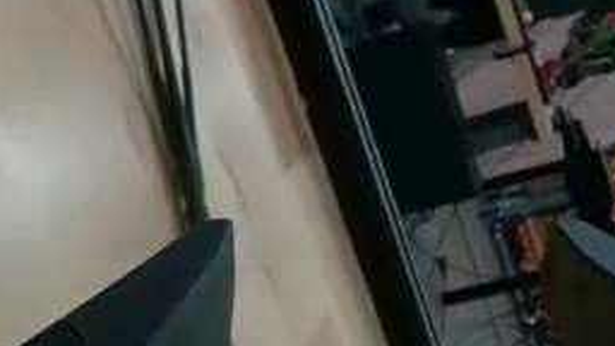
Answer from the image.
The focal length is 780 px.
Looking through the camera, point column 190, row 212 is about 22.1 centimeters away.
Looking through the camera, point column 8, row 315 is about 14.9 centimeters away.
Looking through the camera, point column 13, row 116 is about 16.4 centimeters away.
Looking through the camera, point column 275, row 267 is about 26.4 centimeters away.
Looking through the camera, point column 596, row 159 is about 292.1 centimeters away.
Looking through the camera, point column 416, row 111 is about 247.1 centimeters away.
The z-distance from the camera to point column 49, row 174 is 17.0 centimeters.
